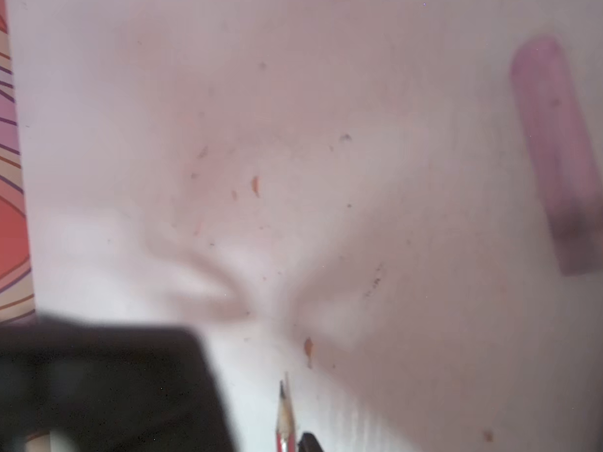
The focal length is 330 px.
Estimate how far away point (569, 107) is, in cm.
7.4
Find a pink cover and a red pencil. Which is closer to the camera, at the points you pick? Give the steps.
Pink cover: at (571, 190), depth ≈ 7.4 cm
Red pencil: at (286, 415), depth ≈ 13.3 cm
Depths: 7.4 < 13.3
Closer to the camera: pink cover
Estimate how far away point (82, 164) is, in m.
0.239
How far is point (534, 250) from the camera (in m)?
0.079
